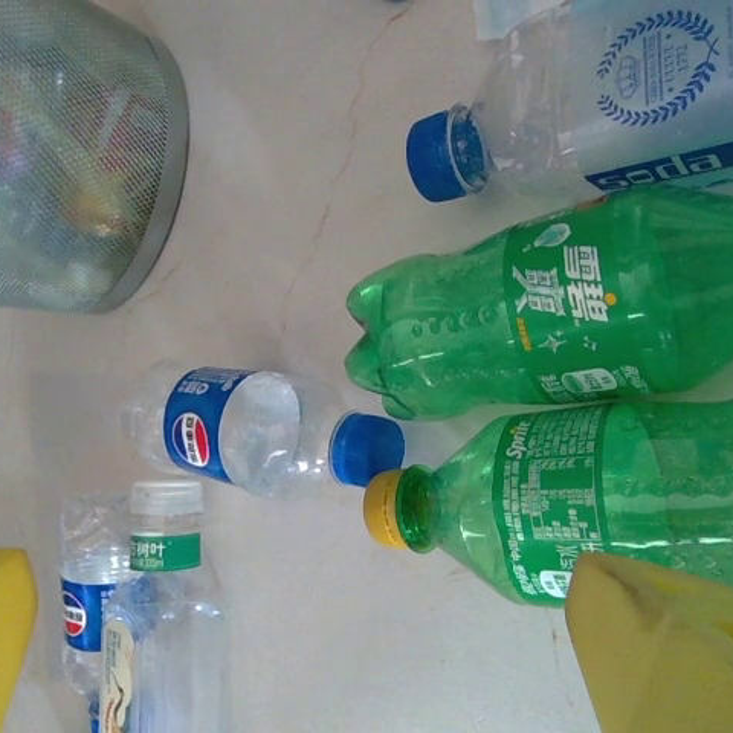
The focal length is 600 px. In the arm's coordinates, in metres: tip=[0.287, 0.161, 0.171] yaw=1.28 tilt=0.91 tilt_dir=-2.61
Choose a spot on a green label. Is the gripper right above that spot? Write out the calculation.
Green label: pixel (548, 504)
Going straight down, the gripper lands at: (545, 514)
Error right in the picture: about 0.000 m
Error up in the picture: about 0.003 m
Picture right, in the arm's axes = (cos(yaw), sin(yaw)) = (cos(1.28), sin(1.28)) = (0.287, 0.958)
Picture up, in the arm's axes = (-sin(yaw), cos(yaw)) = (-0.958, 0.287)
Move = error right * picture right + error up * picture up = 0.000 * (0.287, 0.958) + 0.003 * (-0.958, 0.287) = (-0.003, 0.001) m
Target = tip + move = (0.287, 0.161) + (-0.003, 0.001) = (0.284, 0.162) m
Length of the move = sqrt((-0.003)^2 + 0.001^2) = 0.003 m
Lined up (within 0.02 m)? 0.003 < 0.02, so yes
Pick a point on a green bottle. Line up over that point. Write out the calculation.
Green bottle: pixel (634, 293)
Going straight down, the gripper lands at: (545, 514)
Error right in the picture: about 0.024 m
Error up in the picture: about 0.058 m
Picture right, in the arm's axes = (cos(yaw), sin(yaw)) = (cos(1.28), sin(1.28)) = (0.287, 0.958)
Picture up, in the arm's axes = (-sin(yaw), cos(yaw)) = (-0.958, 0.287)
Move = error right * picture right + error up * picture up = 0.024 * (0.287, 0.958) + 0.058 * (-0.958, 0.287) = (-0.049, 0.040) m
Target = tip + move = (0.287, 0.161) + (-0.049, 0.040) = (0.238, 0.201) m
Length of the move = sqrt((-0.049)^2 + 0.040^2) = 0.063 m
Already lined up (within 0.02 m)? 0.063 >= 0.02, so no
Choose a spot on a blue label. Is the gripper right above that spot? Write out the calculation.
Blue label: pixel (199, 397)
Going straight down, the gripper lands at: (545, 514)
Error right in the picture: about -0.165 m
Error up in the picture: about 0.037 m
Picture right, in the arm's axes = (cos(yaw), sin(yaw)) = (cos(1.28), sin(1.28)) = (0.287, 0.958)
Picture up, in the arm's axes = (-sin(yaw), cos(yaw)) = (-0.958, 0.287)
Move = error right * picture right + error up * picture up = -0.165 * (0.287, 0.958) + 0.037 * (-0.958, 0.287) = (-0.083, -0.147) m
Target = tip + move = (0.287, 0.161) + (-0.083, -0.147) = (0.204, 0.014) m
Length of the move = sqrt((-0.083)^2 + (-0.147)^2) = 0.169 m
Lined up (within 0.02 m)? 0.169 >= 0.02, so no
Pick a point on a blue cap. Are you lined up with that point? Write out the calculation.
Blue cap: pixel (368, 442)
Going straight down, the gripper lands at: (545, 514)
Error right in the picture: about -0.079 m
Error up in the picture: about 0.018 m
Picture right, in the arm's axes = (cos(yaw), sin(yaw)) = (cos(1.28), sin(1.28)) = (0.287, 0.958)
Picture up, in the arm's axes = (-sin(yaw), cos(yaw)) = (-0.958, 0.287)
Move = error right * picture right + error up * picture up = -0.079 * (0.287, 0.958) + 0.018 * (-0.958, 0.287) = (-0.040, -0.071) m
Target = tip + move = (0.287, 0.161) + (-0.040, -0.071) = (0.247, 0.090) m
Length of the move = sqrt((-0.040)^2 + (-0.071)^2) = 0.081 m
Lined up (within 0.02 m)? 0.081 >= 0.02, so no
